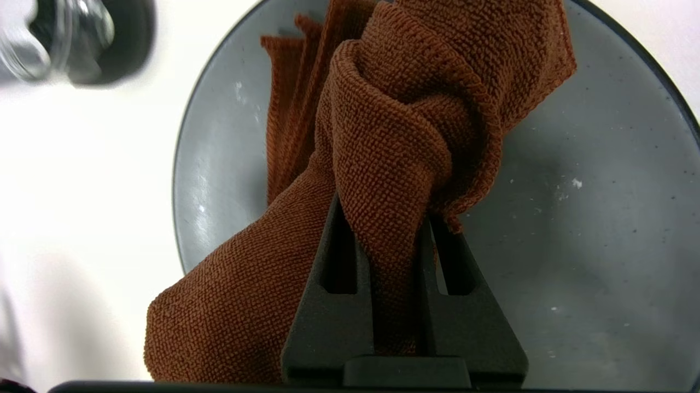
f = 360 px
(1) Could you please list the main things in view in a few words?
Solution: Brown cloth, gray plate, black gripper jaws
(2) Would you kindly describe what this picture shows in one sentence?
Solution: A black gripper is holding a brown cloth over a round gray plate on a white surface.
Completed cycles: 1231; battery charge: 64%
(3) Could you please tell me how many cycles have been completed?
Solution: 1231 cycles have been completed.
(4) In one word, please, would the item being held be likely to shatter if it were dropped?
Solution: No
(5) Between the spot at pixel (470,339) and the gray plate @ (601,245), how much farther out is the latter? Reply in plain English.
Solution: The gray plate @ (601,245) sits deeper in the scene than the spot at pixel (470,339), by 2.1 inches.
